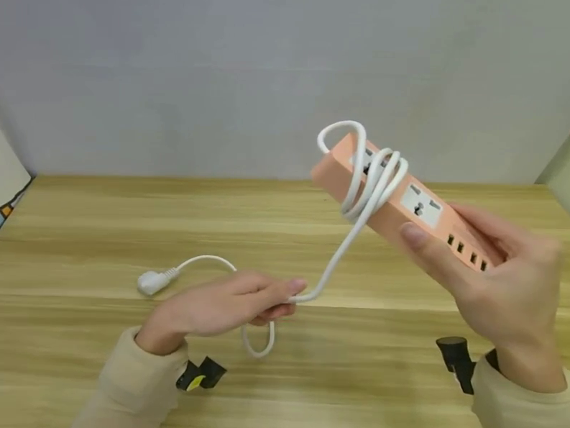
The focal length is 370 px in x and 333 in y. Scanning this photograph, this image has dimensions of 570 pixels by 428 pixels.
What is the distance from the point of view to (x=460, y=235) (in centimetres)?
29.0

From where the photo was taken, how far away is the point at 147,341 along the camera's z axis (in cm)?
30.3

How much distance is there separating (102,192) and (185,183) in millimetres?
160

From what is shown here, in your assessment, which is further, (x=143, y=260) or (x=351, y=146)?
(x=143, y=260)

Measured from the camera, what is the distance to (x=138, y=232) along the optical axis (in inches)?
23.89

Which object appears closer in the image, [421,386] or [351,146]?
[351,146]

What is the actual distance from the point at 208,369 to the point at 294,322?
162mm

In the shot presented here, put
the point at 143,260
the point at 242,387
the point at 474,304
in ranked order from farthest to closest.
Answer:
1. the point at 143,260
2. the point at 242,387
3. the point at 474,304

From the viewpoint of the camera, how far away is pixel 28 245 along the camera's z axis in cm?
57.0

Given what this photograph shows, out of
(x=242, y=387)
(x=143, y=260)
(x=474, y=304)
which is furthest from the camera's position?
(x=143, y=260)

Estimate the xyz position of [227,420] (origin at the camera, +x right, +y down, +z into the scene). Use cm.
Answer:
(-6.7, 26.8, 42.0)

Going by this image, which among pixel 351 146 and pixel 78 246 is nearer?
pixel 351 146

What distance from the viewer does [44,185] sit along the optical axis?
0.680 meters

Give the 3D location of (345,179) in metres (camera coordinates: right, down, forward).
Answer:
(0.042, -0.027, 0.271)

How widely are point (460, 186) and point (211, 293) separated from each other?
1.924 feet

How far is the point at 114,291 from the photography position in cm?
51.9

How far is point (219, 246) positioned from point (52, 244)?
282mm

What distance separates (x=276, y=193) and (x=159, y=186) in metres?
0.231

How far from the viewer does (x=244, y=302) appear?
1.047 feet

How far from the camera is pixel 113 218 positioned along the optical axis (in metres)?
0.624

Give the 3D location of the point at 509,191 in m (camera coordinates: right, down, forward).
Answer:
(0.399, -0.044, 0.712)

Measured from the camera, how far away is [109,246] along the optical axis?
1.906ft

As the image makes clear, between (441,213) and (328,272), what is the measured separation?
0.100 m
